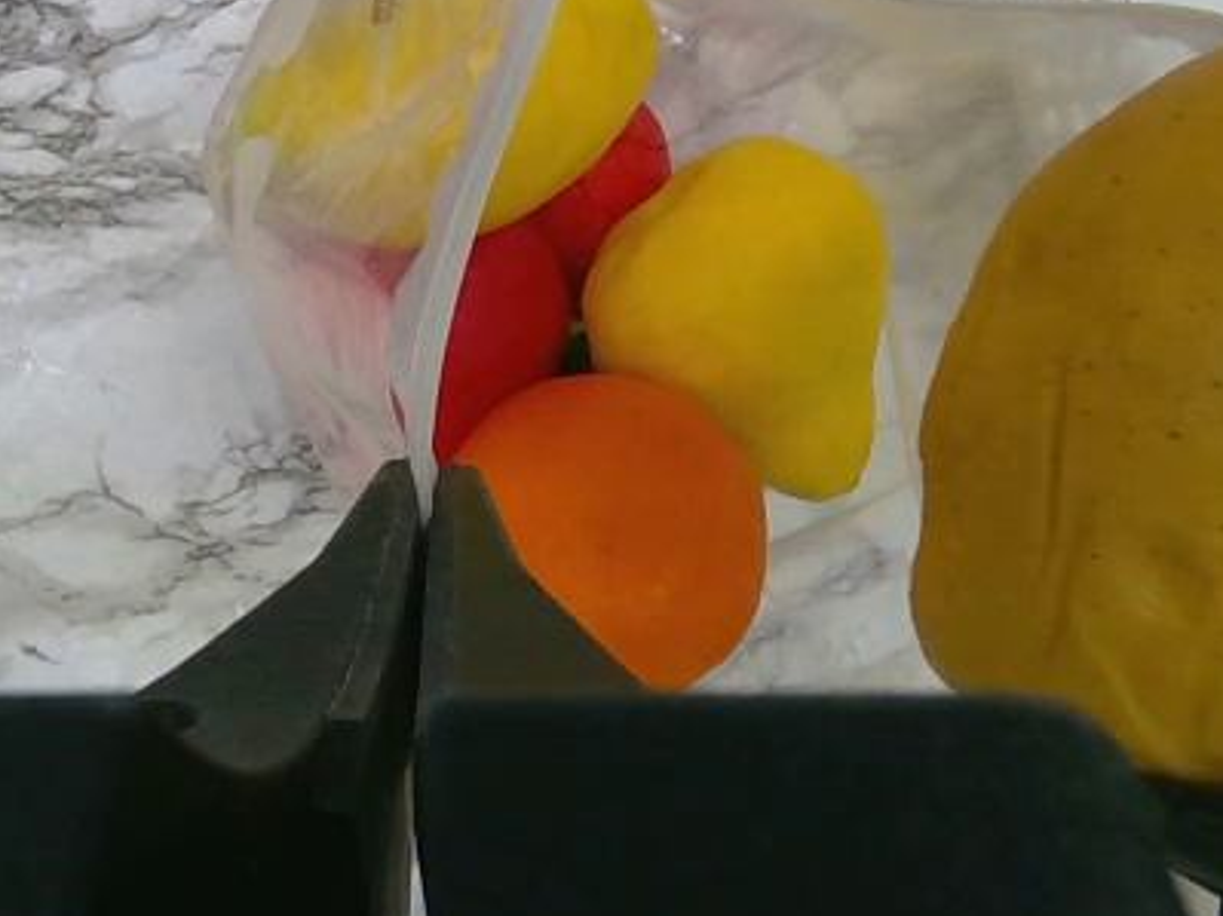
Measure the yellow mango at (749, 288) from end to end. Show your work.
Actual size ≈ 6.9 cm
Endpoints: (634, 210), (873, 372)
Size in the image = √((873 - 634)² + (372 - 210)²) = 289 px
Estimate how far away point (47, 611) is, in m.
0.38
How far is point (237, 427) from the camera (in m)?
0.38
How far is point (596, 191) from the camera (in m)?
0.29
